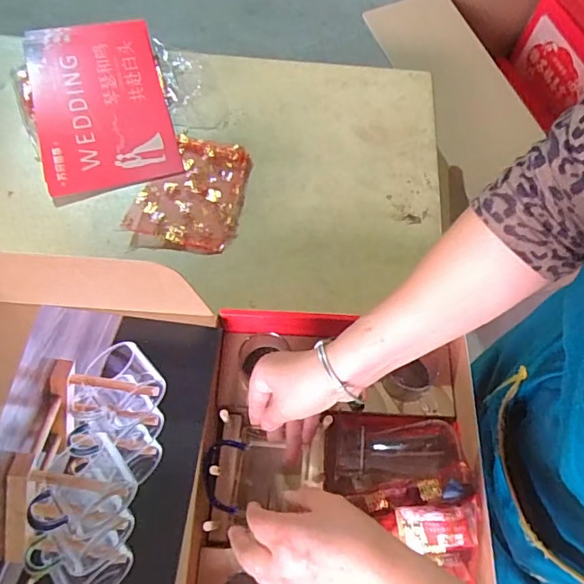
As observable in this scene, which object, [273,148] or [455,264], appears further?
[273,148]

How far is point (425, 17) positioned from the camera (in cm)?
111.7

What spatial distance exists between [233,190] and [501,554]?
591 mm

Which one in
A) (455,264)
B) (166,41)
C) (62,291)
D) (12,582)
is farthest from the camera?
(166,41)

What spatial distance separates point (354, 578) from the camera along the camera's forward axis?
0.37 m

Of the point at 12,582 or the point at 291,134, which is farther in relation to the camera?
the point at 291,134

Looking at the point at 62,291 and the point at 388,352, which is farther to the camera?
the point at 62,291

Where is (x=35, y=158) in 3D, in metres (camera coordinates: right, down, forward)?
(-0.399, -0.207, 0.759)

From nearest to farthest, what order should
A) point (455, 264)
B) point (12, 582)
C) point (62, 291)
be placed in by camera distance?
1. point (455, 264)
2. point (12, 582)
3. point (62, 291)

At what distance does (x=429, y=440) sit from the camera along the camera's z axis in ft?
1.74

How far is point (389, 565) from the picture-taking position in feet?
1.19

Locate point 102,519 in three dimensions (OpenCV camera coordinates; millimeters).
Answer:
(-175, 211, 450)

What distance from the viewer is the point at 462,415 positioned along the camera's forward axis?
0.55m

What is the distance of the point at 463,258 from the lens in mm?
378

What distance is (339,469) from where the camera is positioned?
0.52 meters

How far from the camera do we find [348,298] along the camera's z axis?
69.1 cm

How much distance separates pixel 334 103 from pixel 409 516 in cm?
66.8

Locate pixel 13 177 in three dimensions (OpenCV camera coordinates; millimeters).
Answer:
(-424, -175, 741)

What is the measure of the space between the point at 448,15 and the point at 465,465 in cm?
103.8

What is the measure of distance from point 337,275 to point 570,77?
0.99m

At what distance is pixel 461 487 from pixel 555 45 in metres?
1.25

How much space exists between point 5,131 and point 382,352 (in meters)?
0.71

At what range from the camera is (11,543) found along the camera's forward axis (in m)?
0.44
